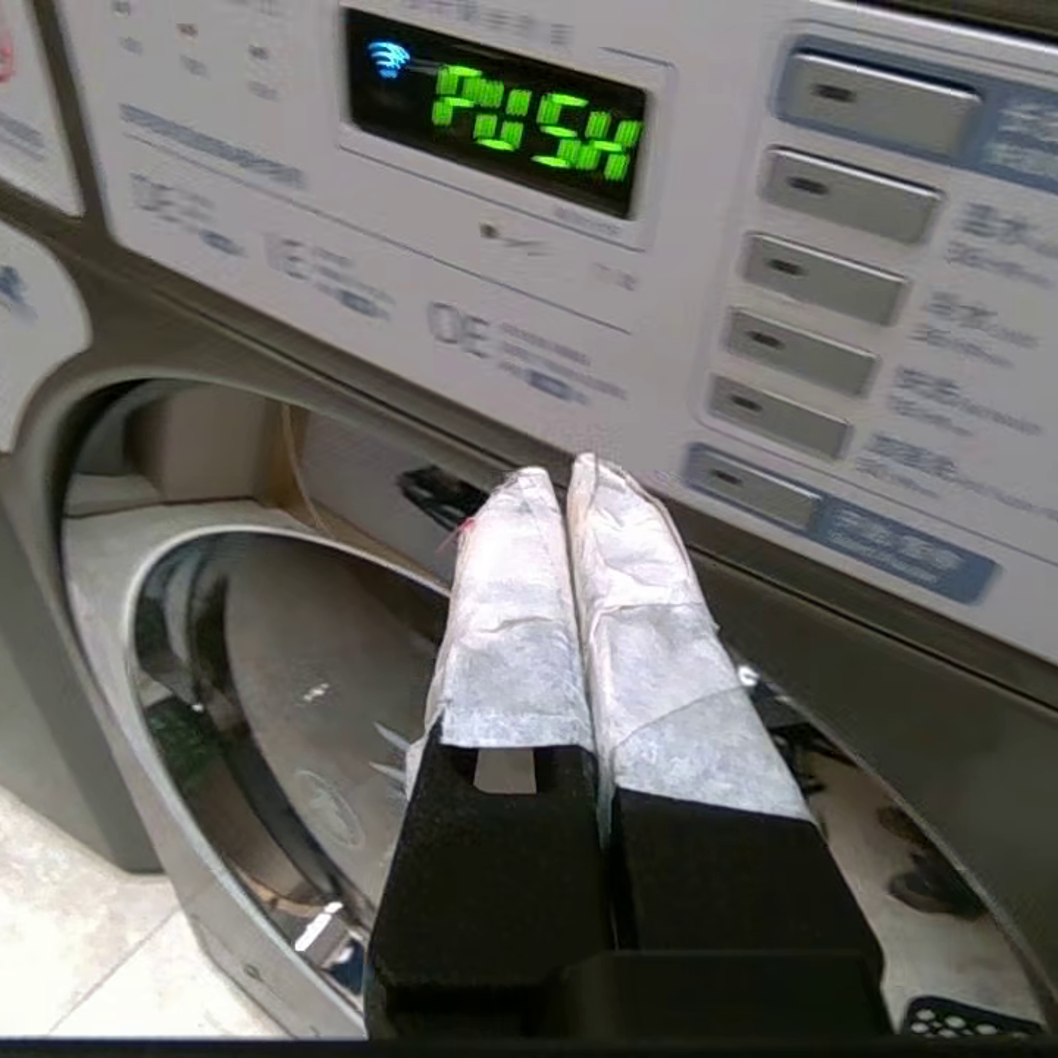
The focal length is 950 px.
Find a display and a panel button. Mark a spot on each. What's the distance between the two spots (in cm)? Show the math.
Display: pixel (522, 119), depth: about 18.4 cm
Panel button: pixel (836, 193), depth: about 16.0 cm
Difference in the image plane: about 5.7 cm
Depth difference = 18.4 - 16.0 = 2.4 cm
Total distance = sqrt(difference in the image plane^2 + depth difference^2) = sqrt(5.7^2 + 2.4^2) = 6.2 cm
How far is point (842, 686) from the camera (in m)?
0.232
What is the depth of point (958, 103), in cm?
14.3
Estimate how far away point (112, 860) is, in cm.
104.5
